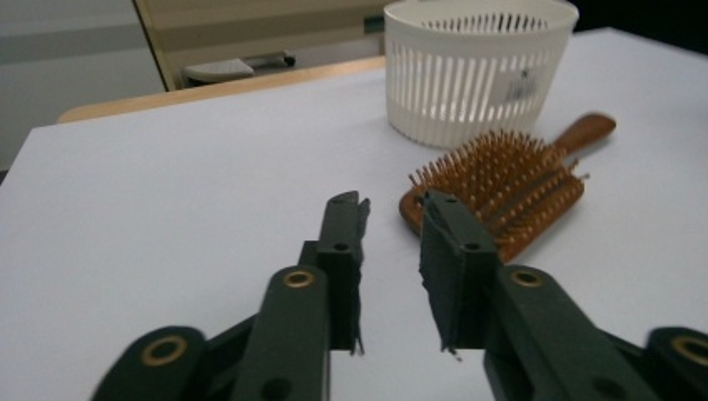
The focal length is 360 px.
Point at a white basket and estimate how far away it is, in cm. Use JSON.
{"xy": [475, 49], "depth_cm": 25.8}
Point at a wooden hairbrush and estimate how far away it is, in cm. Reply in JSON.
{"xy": [505, 172], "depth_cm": 24.1}
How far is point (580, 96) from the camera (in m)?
0.404
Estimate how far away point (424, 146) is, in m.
0.328
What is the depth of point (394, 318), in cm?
19.6
